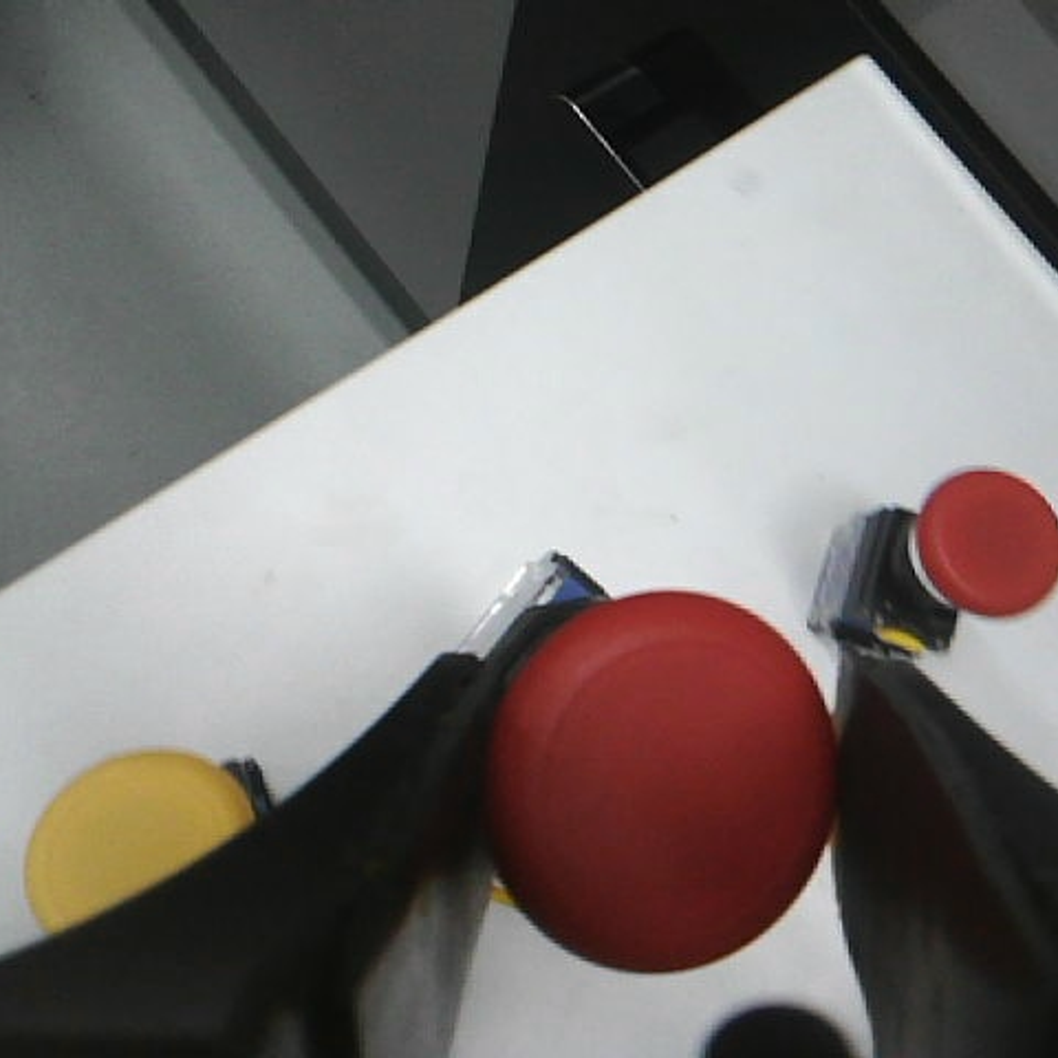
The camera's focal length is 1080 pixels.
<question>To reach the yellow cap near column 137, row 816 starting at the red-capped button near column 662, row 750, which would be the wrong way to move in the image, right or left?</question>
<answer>right</answer>
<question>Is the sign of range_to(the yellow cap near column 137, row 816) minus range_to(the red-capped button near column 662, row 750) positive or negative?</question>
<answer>positive</answer>
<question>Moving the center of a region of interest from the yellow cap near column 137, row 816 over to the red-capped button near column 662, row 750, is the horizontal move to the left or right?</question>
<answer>right</answer>
